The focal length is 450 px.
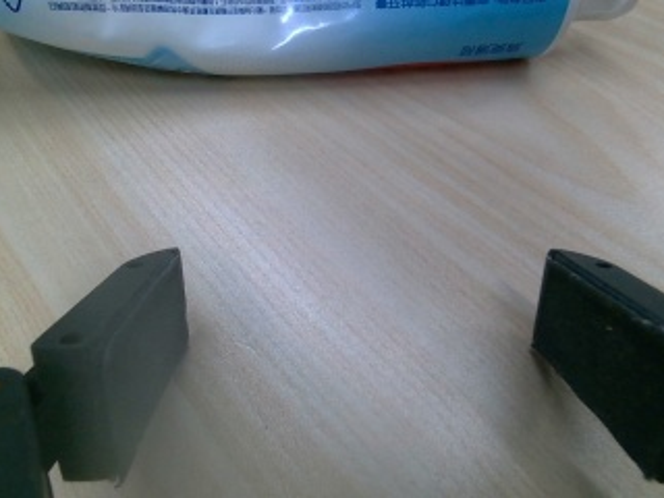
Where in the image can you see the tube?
[297,36]

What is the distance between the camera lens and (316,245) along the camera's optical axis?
0.116 metres

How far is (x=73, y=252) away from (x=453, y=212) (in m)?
0.100

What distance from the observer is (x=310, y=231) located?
11.8 centimetres

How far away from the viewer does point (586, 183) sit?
130mm

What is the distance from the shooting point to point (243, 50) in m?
0.144

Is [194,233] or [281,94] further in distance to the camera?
[281,94]

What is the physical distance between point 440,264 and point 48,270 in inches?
3.84

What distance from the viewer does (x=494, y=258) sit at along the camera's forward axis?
0.388 feet

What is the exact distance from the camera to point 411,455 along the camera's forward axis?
0.303 ft

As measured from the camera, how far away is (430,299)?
0.109 metres

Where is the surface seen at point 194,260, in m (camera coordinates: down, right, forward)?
(0.003, -0.036, 0.115)

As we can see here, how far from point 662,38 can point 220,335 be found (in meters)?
0.182

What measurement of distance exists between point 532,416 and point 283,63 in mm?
124

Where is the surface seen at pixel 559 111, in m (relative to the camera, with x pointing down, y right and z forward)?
(-0.044, 0.072, 0.144)

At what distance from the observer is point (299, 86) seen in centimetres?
15.1

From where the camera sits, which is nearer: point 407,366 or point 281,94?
point 407,366

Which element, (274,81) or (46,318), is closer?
(46,318)
